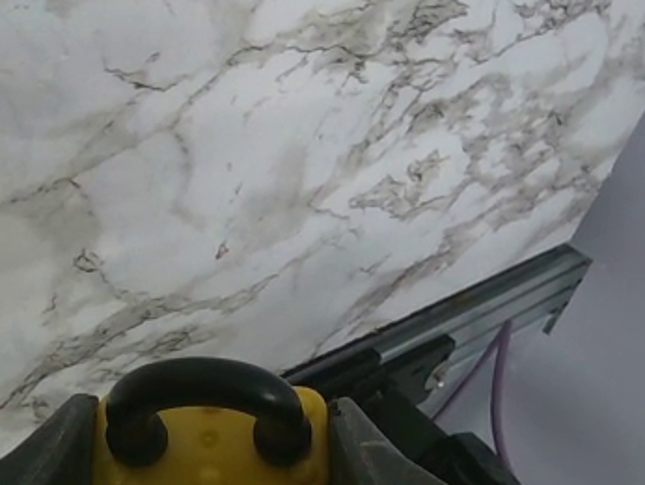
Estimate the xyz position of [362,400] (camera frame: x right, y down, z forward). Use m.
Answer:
(0.027, 0.108, 0.496)

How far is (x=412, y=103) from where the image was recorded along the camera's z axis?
357mm

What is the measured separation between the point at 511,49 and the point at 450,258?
15.0 centimetres

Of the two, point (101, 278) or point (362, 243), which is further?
point (362, 243)

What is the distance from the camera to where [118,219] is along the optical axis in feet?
0.854

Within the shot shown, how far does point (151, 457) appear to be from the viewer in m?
0.125

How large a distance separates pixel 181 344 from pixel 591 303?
0.494 m

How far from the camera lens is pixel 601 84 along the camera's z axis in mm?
507

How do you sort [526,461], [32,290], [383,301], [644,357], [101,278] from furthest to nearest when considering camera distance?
[526,461], [644,357], [383,301], [101,278], [32,290]

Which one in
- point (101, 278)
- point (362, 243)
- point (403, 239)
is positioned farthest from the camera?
point (403, 239)

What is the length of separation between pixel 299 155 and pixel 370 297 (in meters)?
0.151

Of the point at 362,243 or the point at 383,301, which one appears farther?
the point at 383,301

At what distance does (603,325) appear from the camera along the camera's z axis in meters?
0.709

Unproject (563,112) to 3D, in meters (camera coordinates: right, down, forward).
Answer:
(0.152, -0.081, 0.489)

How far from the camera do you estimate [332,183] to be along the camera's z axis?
347mm

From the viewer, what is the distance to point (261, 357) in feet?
1.290

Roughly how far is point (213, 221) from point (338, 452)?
7.68 inches

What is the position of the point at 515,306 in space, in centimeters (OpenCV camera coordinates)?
(16.3, 5.6, 63.9)

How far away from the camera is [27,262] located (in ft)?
0.789

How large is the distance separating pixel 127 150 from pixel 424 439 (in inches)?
12.29

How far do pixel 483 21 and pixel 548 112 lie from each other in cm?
13.2

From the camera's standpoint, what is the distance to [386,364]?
0.517 m

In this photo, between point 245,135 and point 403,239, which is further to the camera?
point 403,239
